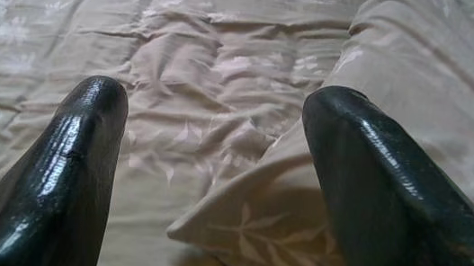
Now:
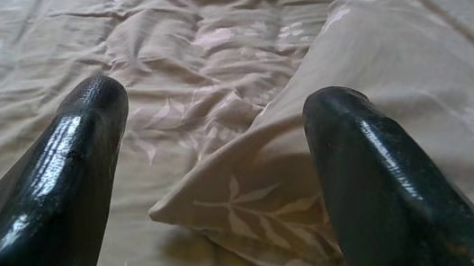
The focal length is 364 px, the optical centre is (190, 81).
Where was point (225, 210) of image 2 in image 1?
[236, 234]
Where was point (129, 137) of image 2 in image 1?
[149, 157]
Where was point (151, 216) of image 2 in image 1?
[168, 234]
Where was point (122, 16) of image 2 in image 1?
[147, 38]
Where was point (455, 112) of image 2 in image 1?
[454, 161]
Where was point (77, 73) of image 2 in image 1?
hidden
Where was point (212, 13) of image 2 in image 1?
[232, 40]
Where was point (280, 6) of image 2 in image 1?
[296, 39]
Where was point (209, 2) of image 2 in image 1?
[229, 29]
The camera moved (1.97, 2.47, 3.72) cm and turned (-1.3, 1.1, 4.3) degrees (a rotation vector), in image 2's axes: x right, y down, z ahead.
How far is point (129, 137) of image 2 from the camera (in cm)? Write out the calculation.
In image 1: (149, 157)
Lens distortion: small
Without the rotation = (149, 157) rotated by (1.3, -1.1, -4.3) degrees = (148, 152)
Disparity in x = 148 - 129 = 19 px
Pixels from centre = 148 - 190 = -42 px
Depth = (focal length × move right - pixels from centre × move ahead) / disparity = (364 × 1.97 - (-42) × 3.72) / 19 = (717.08 - (-156.24)) / 19 = 873.32 / 19 = 46.0 cm
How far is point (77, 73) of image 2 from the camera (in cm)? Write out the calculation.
In image 1: hidden, so can't triangulate
Depth by eye ≈ 53.8 cm
